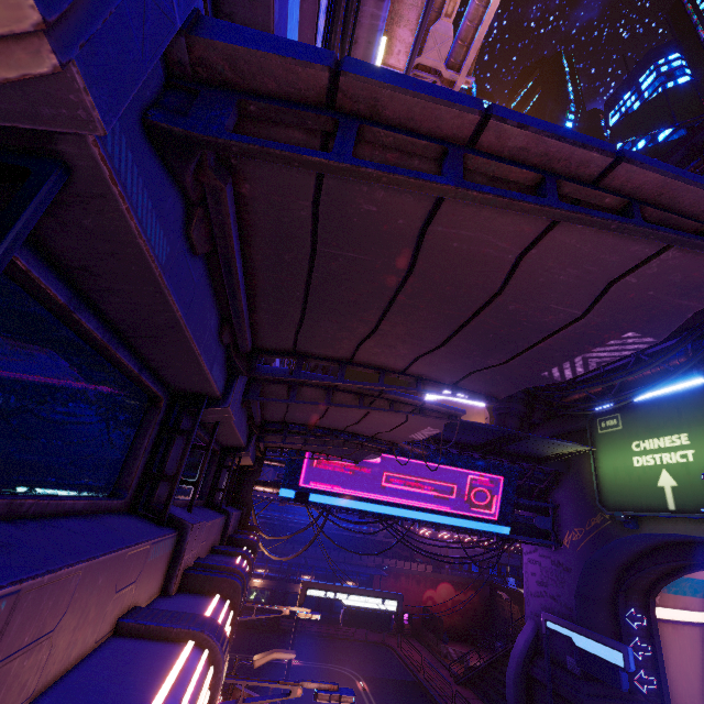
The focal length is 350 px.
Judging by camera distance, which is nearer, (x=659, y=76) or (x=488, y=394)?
(x=488, y=394)

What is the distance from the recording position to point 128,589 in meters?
2.96

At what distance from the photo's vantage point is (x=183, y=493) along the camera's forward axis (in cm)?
693

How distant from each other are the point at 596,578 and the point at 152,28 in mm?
28287

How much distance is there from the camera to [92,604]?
236 centimetres

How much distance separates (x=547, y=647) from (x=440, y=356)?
2331 cm

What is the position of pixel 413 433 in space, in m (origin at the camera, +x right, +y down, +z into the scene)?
(1.53, 2.05, 8.81)

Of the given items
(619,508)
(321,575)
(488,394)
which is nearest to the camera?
(488,394)

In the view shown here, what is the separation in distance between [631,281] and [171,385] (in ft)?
15.7

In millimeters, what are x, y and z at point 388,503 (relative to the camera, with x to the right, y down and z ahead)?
(2148, 8815, 20516)

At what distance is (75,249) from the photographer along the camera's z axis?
1954mm

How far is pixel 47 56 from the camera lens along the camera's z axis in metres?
0.81

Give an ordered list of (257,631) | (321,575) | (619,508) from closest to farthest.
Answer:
(619,508) → (257,631) → (321,575)

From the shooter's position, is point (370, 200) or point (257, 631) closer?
point (370, 200)

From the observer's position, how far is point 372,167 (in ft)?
6.16

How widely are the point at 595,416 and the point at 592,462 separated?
8.87 ft

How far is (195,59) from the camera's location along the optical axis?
1762 mm

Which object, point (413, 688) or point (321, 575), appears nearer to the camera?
point (413, 688)

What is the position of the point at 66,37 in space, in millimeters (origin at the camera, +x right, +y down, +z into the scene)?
(-677, -745, 835)

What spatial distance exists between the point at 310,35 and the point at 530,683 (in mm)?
31887

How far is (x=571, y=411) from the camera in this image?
21.6 metres

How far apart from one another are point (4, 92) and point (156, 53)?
0.62m

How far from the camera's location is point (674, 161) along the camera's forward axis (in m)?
34.6
